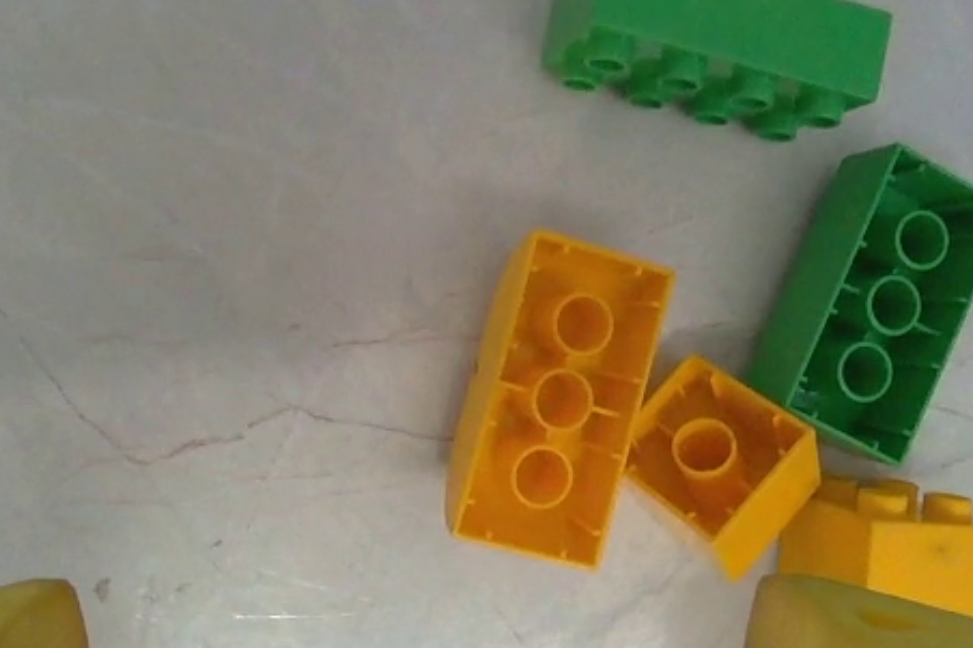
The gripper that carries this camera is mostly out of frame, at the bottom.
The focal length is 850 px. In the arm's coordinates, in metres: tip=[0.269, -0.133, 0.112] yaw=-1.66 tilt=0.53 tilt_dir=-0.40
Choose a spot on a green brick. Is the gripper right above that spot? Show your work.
Green brick: pixel (877, 302)
Spot straight below the gripper: (335, 487)
Offset right in the image ≈ 0.121 m
Offset up in the image ≈ 0.040 m
Image right, in the arm's axes = (cos(yaw), sin(yaw)) = (cos(-1.66), sin(-1.66)) = (-0.089, -0.996)
Image up, in the arm's axes = (-sin(yaw), cos(yaw)) = (0.996, -0.089)
Move = offset right * image right + offset up * image up = 0.121 * (-0.089, -0.996) + 0.040 * (0.996, -0.089) = (0.029, -0.124) m
Goal = tip + move = (0.269, -0.133) + (0.029, -0.124) = (0.298, -0.257) m
Distance to move = sqrt(0.029^2 + (-0.124)^2) = 0.127 m
Lined up (within 0.02 m)? 0.127 >= 0.02, so no
